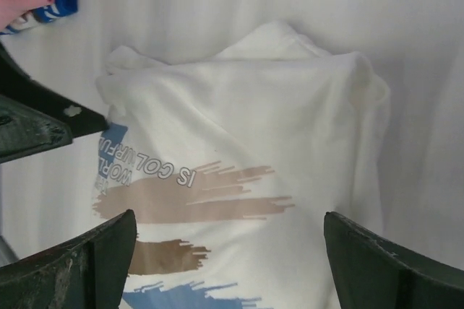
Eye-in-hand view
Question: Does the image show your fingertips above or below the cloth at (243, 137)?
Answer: below

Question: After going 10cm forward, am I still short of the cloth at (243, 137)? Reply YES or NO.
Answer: NO

